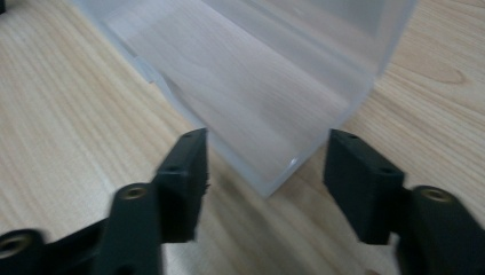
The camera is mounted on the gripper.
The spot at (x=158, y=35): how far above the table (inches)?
About 0in.

